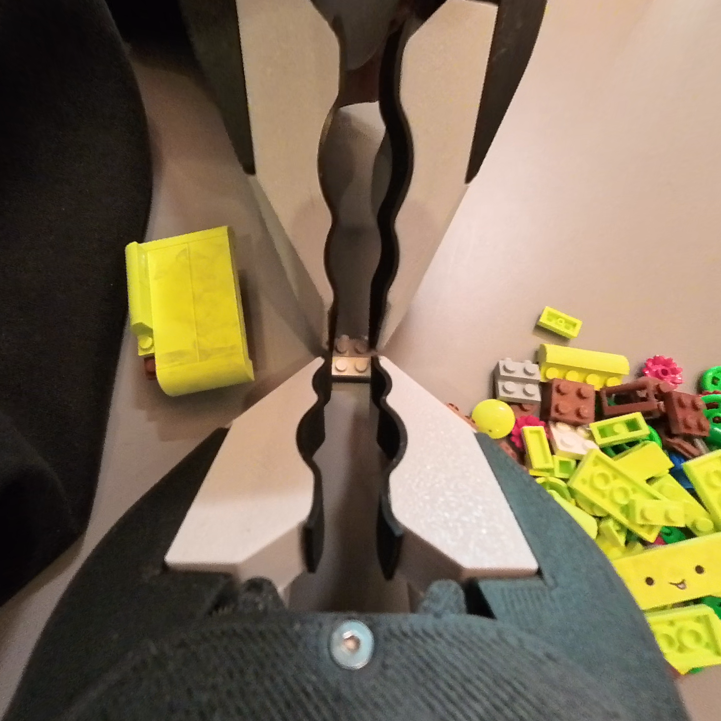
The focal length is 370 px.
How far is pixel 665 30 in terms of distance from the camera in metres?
0.228

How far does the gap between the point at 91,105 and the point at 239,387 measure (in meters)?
0.128

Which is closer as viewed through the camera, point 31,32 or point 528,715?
point 528,715

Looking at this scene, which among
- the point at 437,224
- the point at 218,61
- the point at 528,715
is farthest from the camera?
the point at 437,224

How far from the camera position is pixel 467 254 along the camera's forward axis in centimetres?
17.6

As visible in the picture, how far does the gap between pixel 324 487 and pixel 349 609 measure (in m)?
0.043

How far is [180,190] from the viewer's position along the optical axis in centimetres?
18.7

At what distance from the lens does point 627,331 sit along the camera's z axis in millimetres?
163

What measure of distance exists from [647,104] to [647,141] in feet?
0.082

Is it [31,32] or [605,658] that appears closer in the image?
[605,658]

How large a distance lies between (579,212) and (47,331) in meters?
0.234

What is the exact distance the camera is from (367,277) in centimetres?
17.2

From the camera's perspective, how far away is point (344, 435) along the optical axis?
0.146 meters

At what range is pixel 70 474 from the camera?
5.08 inches

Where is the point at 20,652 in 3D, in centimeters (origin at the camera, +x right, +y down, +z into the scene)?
(-12.0, 10.3, 11.7)

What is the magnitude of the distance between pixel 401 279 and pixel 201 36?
8.1 centimetres

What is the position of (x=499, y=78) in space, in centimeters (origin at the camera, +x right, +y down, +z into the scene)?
(3.9, -7.8, 11.1)

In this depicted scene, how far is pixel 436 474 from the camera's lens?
0.080m

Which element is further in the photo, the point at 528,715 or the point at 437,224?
the point at 437,224

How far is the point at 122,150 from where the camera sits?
0.167 metres

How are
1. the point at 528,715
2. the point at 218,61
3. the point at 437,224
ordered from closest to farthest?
the point at 528,715
the point at 218,61
the point at 437,224

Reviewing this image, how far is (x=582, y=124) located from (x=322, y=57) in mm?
166

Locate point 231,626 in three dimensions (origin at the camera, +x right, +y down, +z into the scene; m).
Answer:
(-0.018, 0.038, 0.048)
